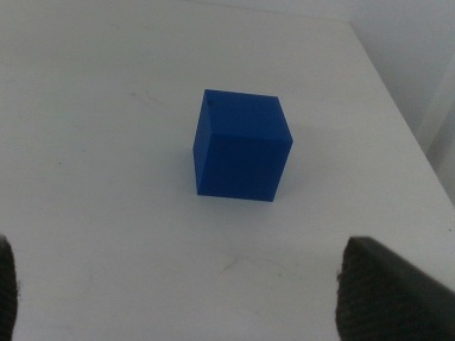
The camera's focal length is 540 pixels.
Prompt: Along the line the hand is pointing, how far ahead of the fingertips does the blue cube at (242, 144) lie? Roughly is fine.
Response: About 8 inches.

Prompt: Is the blue cube at (242, 144) to your left, gripper-wise? (yes/no)
Response: No.

